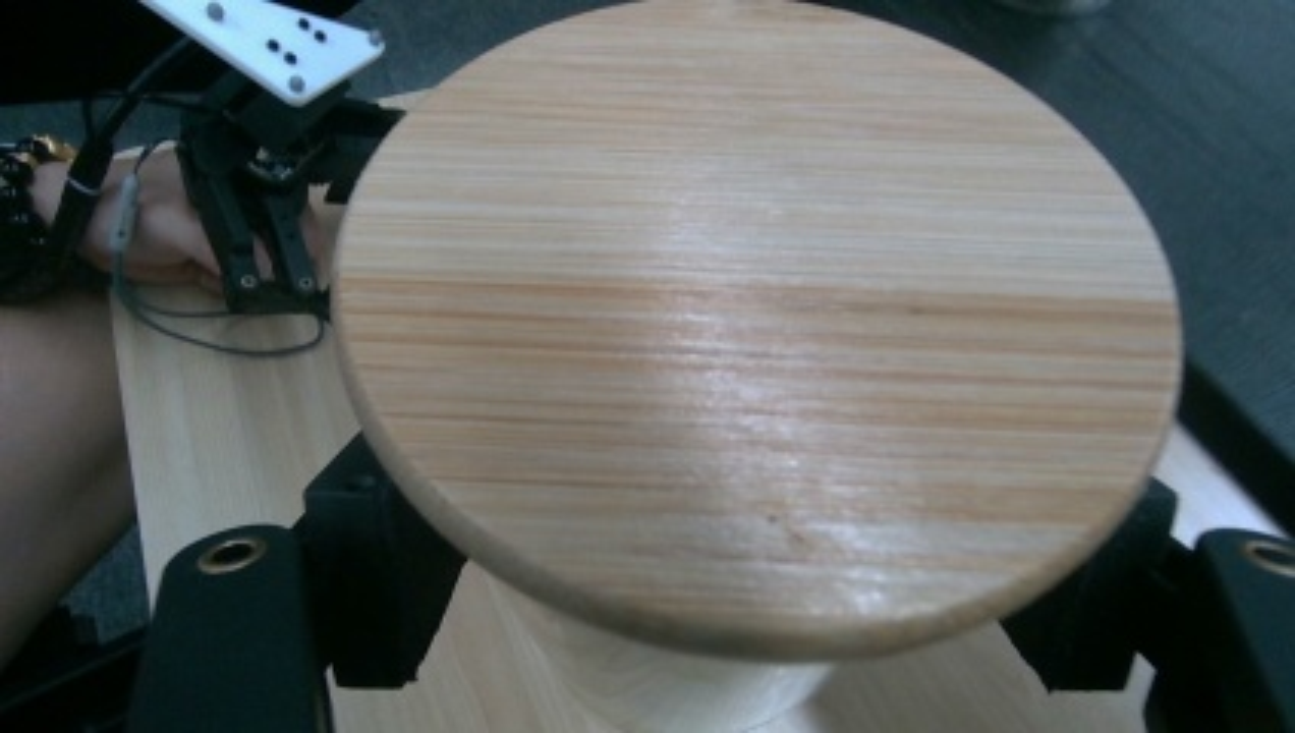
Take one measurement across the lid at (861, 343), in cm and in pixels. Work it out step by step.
Physical size ≈ 7.8 cm
Opposite edges: (340, 257), (1175, 396)
Size in pixels = √((1175 − 340)² + (396 − 257)²) = 846 px
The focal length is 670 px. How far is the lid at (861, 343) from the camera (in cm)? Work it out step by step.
Distance from the camera = focal length × physical size ÷ size in pixels = 670 × 7.8 ÷ 846 = 6.2 cm
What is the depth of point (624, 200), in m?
0.068
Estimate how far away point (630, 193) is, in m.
0.068
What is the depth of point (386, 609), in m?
0.073
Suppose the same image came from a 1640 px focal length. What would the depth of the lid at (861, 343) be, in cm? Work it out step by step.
Distance from the camera = focal length × physical size ÷ size in pixels = 1640 × 7.8 ÷ 846 = 15.1 cm
